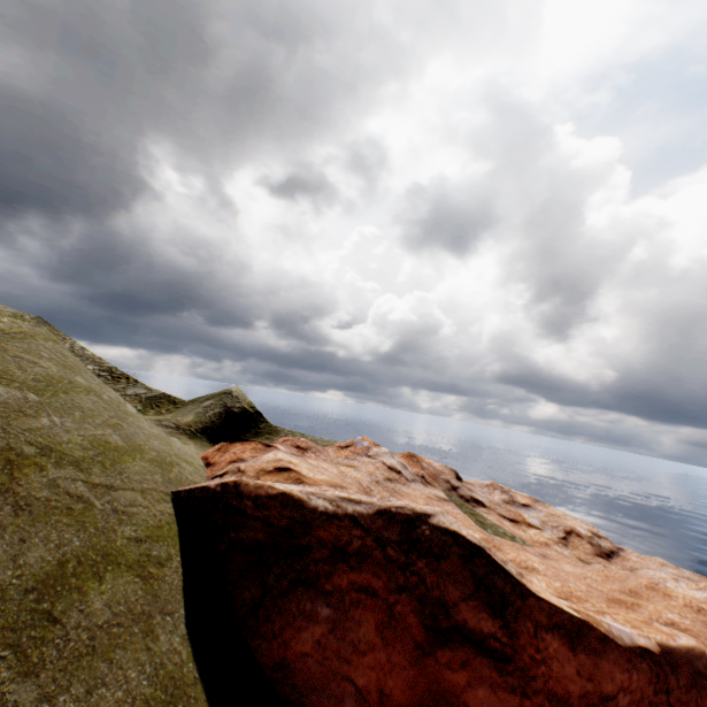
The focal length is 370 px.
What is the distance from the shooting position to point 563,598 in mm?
13858

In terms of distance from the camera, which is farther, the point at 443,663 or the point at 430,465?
the point at 430,465

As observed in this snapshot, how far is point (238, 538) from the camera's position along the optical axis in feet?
41.7

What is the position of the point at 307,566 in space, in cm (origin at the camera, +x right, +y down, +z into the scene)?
(-155, 722, 1228)

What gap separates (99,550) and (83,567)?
61 centimetres

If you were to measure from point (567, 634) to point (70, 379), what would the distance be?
64.5ft

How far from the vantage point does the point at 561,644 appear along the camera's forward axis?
1120cm

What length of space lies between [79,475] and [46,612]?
13.0 feet

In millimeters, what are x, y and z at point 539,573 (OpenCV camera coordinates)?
(7920, 9412, 15468)

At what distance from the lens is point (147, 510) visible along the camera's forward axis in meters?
12.0

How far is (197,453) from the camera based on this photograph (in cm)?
2083

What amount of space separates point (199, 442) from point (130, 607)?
806 inches

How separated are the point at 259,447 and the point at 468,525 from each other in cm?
1231

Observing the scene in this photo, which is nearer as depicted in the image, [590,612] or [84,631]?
[84,631]

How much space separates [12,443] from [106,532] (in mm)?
3711

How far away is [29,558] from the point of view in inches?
343

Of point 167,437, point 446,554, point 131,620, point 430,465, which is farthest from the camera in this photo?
point 430,465

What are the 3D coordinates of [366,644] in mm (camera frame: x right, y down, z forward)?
(381, 8846, 10987)

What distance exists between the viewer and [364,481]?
65.7 feet

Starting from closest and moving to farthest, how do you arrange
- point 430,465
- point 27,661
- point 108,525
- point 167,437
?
point 27,661 → point 108,525 → point 167,437 → point 430,465

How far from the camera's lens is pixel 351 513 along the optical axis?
1333 cm

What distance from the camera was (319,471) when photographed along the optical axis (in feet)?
58.7
